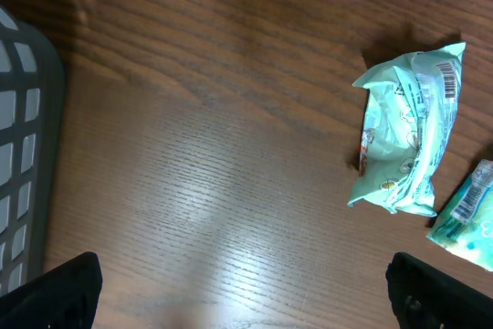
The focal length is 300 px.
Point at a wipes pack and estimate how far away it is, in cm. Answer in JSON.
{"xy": [414, 83], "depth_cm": 18.2}
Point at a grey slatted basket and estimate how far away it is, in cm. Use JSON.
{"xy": [5, 68], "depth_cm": 15.9}
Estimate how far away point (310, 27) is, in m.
0.213
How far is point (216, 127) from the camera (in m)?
0.239
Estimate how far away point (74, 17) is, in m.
0.221
